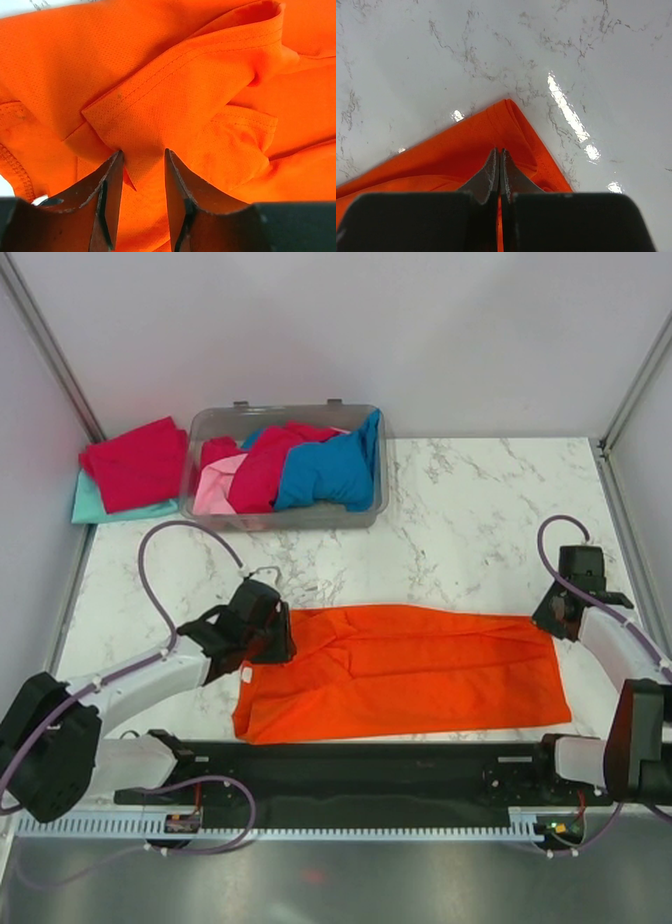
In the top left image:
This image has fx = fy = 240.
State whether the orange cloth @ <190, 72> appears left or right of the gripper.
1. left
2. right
2.

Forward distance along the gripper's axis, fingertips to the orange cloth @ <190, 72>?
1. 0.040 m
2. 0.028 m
1.

